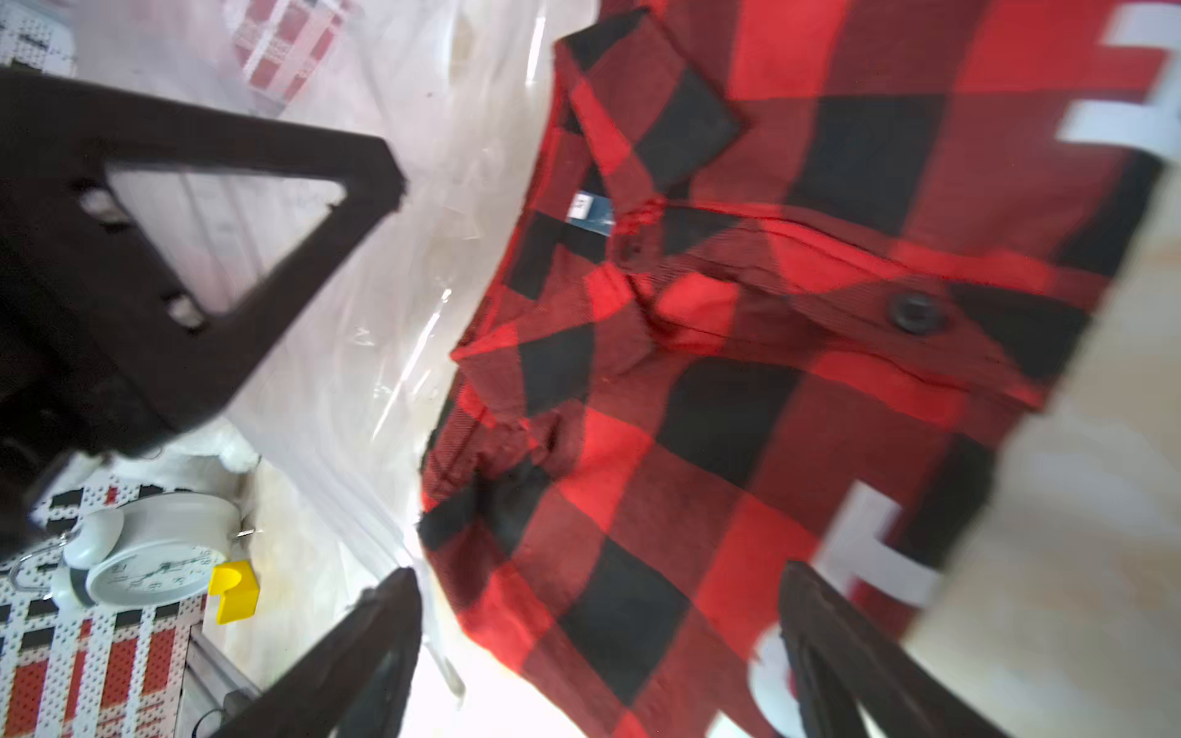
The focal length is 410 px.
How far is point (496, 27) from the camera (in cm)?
31.1
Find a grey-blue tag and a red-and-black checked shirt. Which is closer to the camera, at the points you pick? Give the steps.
Grey-blue tag: at (592, 213), depth: about 19.6 cm
Red-and-black checked shirt: at (818, 321), depth: about 13.5 cm
Depths: 13.5 < 19.6
Answer: red-and-black checked shirt
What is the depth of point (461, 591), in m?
0.183
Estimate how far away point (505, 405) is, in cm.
19.3
